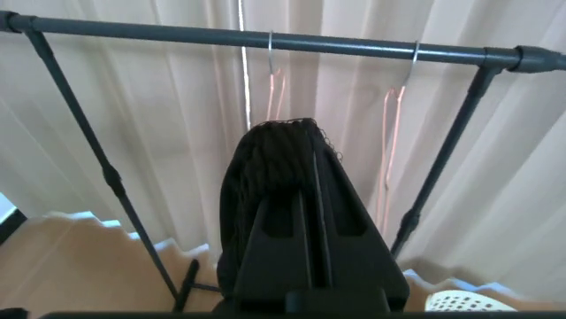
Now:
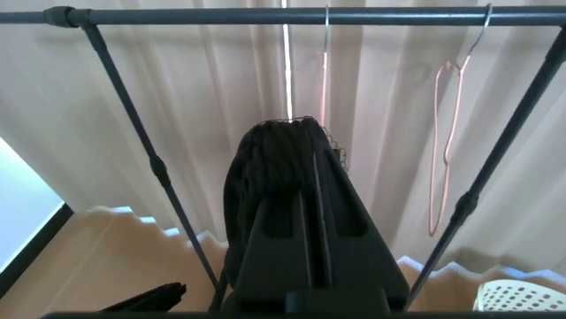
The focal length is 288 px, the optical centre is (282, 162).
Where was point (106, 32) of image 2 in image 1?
[61, 35]
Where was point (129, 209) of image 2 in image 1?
[90, 214]
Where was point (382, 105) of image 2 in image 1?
[339, 121]
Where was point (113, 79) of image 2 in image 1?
[60, 87]
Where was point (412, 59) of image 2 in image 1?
[366, 80]
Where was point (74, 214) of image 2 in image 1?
[27, 220]
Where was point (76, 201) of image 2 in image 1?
[30, 207]
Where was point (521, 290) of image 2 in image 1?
[466, 299]
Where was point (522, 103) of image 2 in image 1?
[451, 131]
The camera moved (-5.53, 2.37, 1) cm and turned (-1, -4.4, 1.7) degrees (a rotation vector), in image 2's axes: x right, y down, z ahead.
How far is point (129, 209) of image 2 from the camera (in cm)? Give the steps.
In image 1: (90, 214)
Lens distortion: small
With the camera's turn undone = (90, 214) rotated by (1, 4.4, -1.7) degrees = (122, 212)
Disparity in x = 122 − 129 = -7 px, too small to triangulate
Estimated depth ≈ 158.7 cm
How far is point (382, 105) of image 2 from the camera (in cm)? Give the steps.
In image 1: (339, 121)
Lens distortion: small
With the camera's turn undone = (339, 121) rotated by (1, 4.4, -1.7) degrees = (361, 113)
Disparity in x = 361 − 382 = -21 px
Pixels from centre = 361 − 282 = 79 px
Depth = (focal length × move right − pixels from centre × move ahead) / disparity = (288 × (-5.53) − 79 × 1) / (-21) = (-1592.64 − 79) / (-21) = -1671.64 / (-21) = 79.6 cm
